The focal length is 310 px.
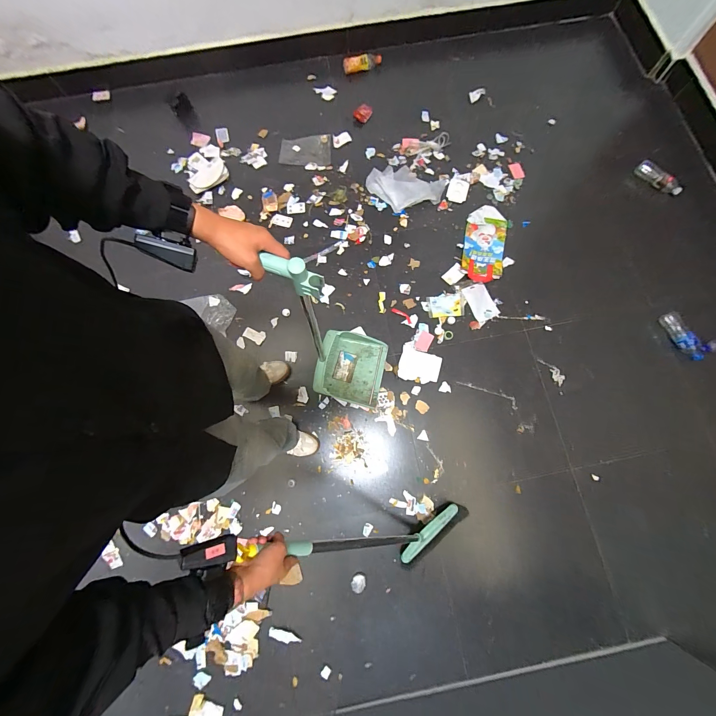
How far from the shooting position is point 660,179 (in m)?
1.476

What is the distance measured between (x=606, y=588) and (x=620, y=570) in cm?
14.9

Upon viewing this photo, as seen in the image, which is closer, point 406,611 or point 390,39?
point 406,611

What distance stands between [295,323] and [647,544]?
1643 millimetres

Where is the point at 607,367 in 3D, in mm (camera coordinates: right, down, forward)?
(1064, 39, 1320)

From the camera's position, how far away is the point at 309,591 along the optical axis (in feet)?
3.722

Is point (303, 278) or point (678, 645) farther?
point (678, 645)

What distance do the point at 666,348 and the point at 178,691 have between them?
227.6cm

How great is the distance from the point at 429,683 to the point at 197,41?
3117mm

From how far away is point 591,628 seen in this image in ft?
3.635

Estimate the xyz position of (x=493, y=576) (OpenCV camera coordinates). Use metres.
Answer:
(0.492, 0.791, 1.122)

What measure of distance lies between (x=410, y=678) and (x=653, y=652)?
848 millimetres

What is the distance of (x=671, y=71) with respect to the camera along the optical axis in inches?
60.67

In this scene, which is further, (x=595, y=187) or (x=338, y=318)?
(x=595, y=187)

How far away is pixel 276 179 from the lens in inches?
61.72

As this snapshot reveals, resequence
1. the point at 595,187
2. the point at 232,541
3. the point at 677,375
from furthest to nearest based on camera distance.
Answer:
the point at 595,187
the point at 677,375
the point at 232,541

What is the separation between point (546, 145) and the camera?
158.1 cm

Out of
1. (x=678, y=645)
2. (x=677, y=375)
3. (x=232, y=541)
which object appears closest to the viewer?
(x=232, y=541)

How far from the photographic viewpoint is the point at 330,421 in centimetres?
128.2

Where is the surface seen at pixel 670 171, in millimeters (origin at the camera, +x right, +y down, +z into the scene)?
(1514, -904, 1498)

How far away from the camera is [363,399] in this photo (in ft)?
3.819

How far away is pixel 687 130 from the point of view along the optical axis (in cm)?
140.9

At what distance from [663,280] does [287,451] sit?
6.298ft
